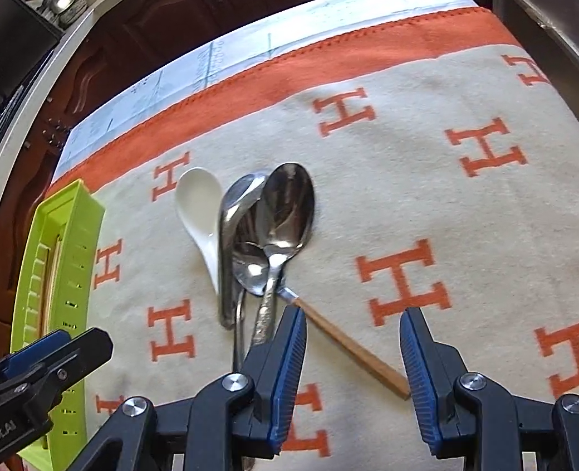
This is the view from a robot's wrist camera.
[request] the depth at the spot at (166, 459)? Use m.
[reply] Approximately 0.068 meters
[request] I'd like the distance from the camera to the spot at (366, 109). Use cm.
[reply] Approximately 25.6 centimeters
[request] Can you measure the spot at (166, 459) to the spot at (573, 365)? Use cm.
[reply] Approximately 19.6 centimeters
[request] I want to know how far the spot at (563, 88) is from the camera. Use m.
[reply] Approximately 0.534 meters
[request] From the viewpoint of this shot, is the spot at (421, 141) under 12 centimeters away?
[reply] No
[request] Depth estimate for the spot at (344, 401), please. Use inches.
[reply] Approximately 7.1 inches
